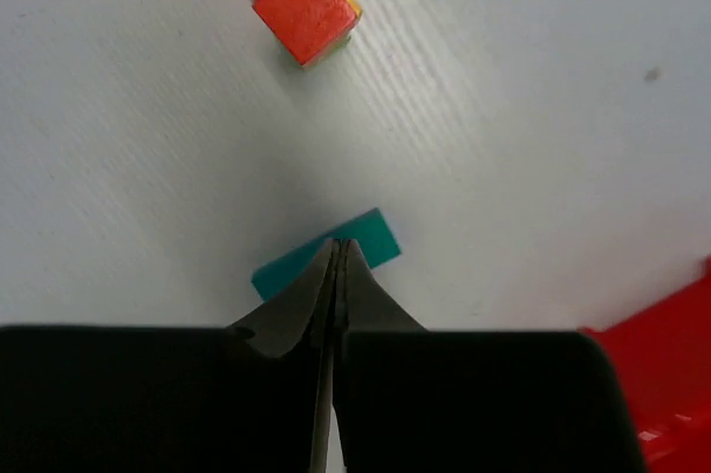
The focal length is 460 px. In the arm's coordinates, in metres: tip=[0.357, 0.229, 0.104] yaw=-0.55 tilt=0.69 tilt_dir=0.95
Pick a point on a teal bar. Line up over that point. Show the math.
Teal bar: at (369, 230)
Spot straight below the gripper: (338, 195)
Offset right in the picture ≈ 0.016 m
Offset up in the picture ≈ -0.015 m
Picture right, in the arm's axes = (cos(yaw), sin(yaw)) = (cos(-0.55), sin(-0.55)) = (0.853, -0.523)
Picture up, in the arm's axes = (-sin(yaw), cos(yaw)) = (0.523, 0.853)
Move = offset right × picture right + offset up × picture up = 0.016 × (0.853, -0.523) + (-0.015) × (0.523, 0.853) = (0.006, -0.021) m
Goal = tip + move = (0.357, 0.229) + (0.006, -0.021) = (0.363, 0.208) m
Length of the move = √(0.006² + (-0.021)²) = 0.022 m
Lined up to begin with (within 0.02 m)? 0.022 ≥ 0.02, so no
